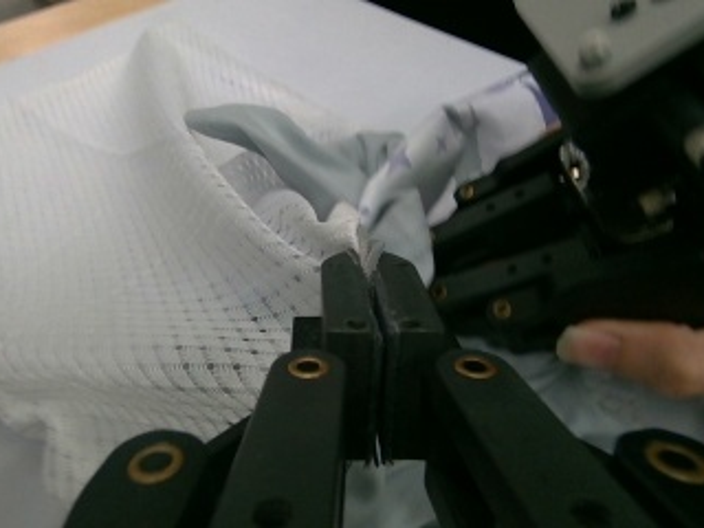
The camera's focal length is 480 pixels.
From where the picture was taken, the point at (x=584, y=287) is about 11 centimetres away.
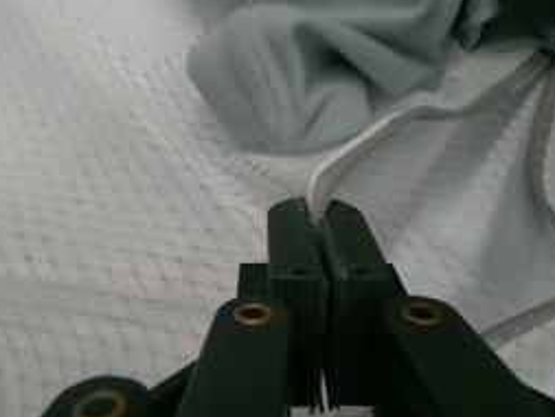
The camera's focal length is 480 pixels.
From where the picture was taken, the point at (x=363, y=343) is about 8 centimetres away.
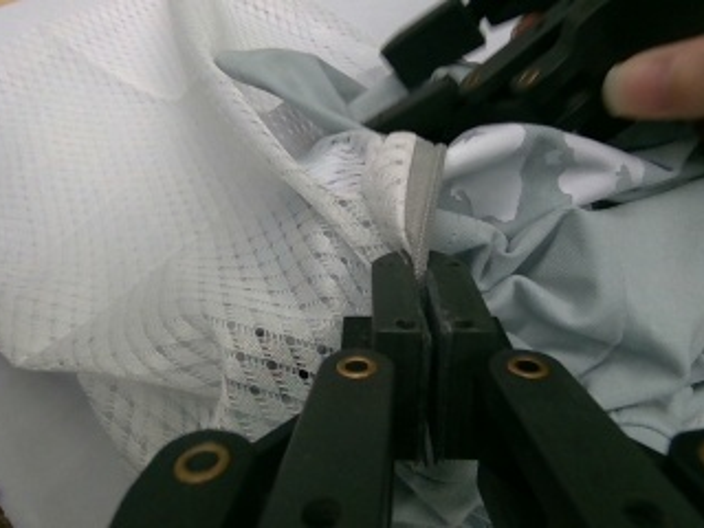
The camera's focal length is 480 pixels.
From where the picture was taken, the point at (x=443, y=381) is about 8 centimetres away.
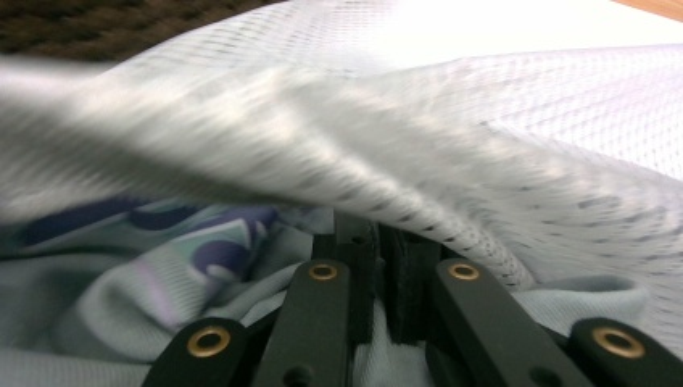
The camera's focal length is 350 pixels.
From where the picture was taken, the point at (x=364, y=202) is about 8 centimetres away.
